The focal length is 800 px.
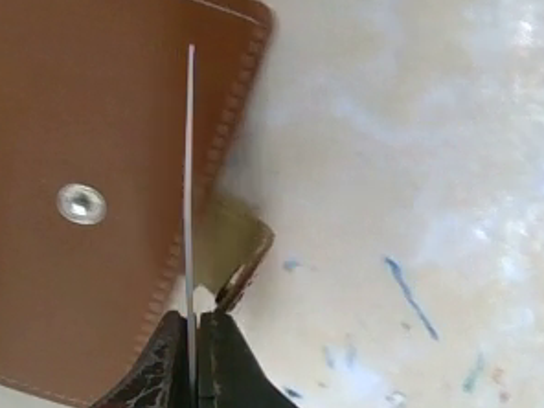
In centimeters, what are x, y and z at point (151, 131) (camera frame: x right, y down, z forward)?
(-2.5, -1.5, 16.1)

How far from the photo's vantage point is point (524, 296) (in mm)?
187

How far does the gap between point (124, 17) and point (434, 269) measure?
9.0 centimetres

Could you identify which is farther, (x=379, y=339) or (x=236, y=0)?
(x=379, y=339)

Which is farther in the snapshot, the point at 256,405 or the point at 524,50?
the point at 524,50

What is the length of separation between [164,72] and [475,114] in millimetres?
67

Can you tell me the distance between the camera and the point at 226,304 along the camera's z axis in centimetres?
18.7

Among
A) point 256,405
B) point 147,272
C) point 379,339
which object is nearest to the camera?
point 256,405

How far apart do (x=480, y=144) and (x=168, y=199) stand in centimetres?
6.8

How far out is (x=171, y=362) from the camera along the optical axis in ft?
0.365

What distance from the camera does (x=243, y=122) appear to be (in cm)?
17.6

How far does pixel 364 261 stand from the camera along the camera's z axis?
0.186 meters

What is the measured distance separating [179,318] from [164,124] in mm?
43

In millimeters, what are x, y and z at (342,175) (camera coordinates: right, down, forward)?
(15, -6, 180)

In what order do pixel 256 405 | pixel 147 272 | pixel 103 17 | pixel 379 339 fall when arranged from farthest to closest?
pixel 379 339
pixel 147 272
pixel 103 17
pixel 256 405

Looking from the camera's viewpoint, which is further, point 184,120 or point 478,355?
point 478,355

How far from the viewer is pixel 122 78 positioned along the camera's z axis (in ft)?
0.516

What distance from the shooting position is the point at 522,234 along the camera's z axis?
0.597 feet

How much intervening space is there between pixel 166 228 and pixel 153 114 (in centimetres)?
2.5

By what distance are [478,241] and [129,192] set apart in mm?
79

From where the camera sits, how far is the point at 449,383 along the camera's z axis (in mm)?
196

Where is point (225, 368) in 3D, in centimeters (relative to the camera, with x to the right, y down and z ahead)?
(-0.7, 2.3, 10.9)

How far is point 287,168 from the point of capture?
0.180m
